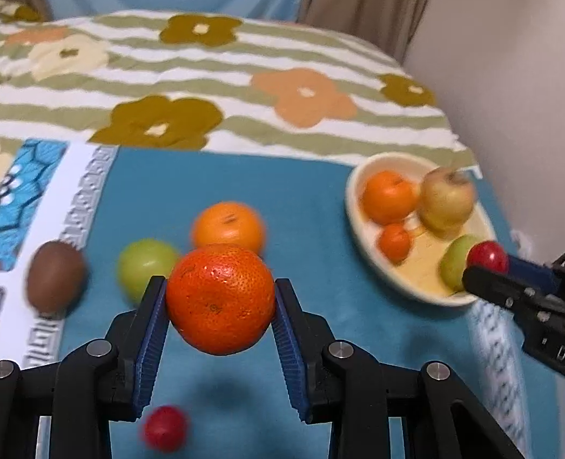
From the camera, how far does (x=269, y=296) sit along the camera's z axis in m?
0.11

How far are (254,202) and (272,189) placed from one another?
28mm

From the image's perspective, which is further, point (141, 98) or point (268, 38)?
point (268, 38)

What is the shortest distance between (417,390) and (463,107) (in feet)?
4.07

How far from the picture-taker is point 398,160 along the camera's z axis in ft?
1.27

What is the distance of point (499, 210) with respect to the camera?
0.42m

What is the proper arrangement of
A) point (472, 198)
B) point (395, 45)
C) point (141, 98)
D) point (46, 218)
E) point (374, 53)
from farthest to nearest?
point (395, 45) > point (374, 53) > point (141, 98) > point (472, 198) > point (46, 218)

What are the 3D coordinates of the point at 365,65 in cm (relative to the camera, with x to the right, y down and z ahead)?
(30.6, -54.9, 102.4)

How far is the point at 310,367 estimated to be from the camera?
0.250 ft

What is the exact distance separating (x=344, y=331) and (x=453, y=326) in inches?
5.05

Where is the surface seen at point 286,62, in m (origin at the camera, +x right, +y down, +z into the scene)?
(0.027, -0.491, 0.903)

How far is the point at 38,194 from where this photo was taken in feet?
0.90

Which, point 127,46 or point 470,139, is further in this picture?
point 470,139

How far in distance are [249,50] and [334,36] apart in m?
0.39

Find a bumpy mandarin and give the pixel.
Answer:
(221, 298)

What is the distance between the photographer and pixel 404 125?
0.83 metres

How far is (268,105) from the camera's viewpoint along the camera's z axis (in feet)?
2.49

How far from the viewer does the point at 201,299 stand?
0.318 feet
